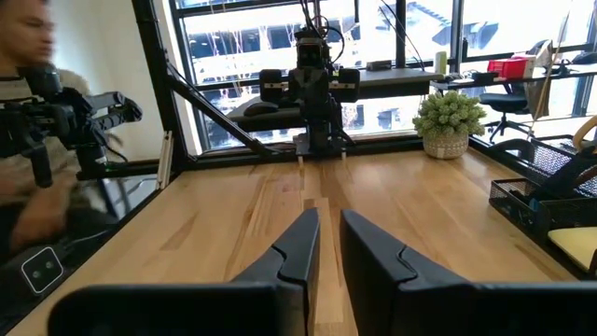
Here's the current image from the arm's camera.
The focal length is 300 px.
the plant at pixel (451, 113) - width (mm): 92
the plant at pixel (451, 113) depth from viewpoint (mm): 620
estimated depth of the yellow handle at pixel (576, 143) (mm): 404
